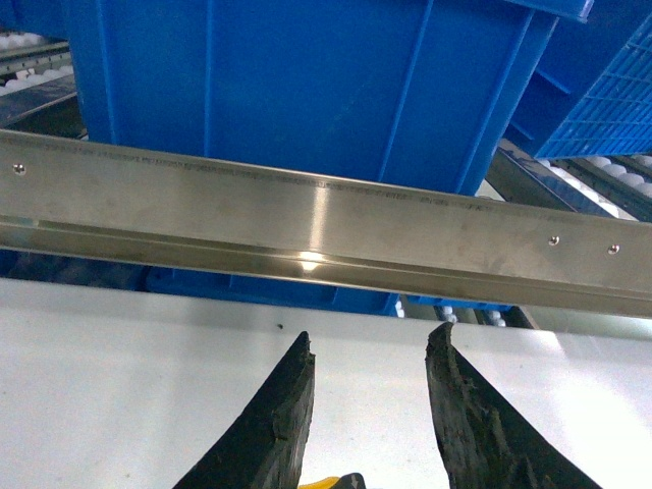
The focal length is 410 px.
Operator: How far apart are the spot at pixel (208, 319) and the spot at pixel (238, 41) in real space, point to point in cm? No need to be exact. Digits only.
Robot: 25
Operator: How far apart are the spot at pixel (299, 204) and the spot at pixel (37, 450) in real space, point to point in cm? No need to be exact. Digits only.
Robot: 26
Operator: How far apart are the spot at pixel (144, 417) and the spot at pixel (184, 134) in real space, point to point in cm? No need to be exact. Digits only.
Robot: 22
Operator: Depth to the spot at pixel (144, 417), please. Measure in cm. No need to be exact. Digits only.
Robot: 32
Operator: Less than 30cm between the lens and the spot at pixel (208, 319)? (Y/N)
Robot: N
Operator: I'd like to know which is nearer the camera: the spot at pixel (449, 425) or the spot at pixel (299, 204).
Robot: spot at pixel (449, 425)
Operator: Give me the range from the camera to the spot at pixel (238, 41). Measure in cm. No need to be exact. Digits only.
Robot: 26
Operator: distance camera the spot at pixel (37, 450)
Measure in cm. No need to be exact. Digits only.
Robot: 29
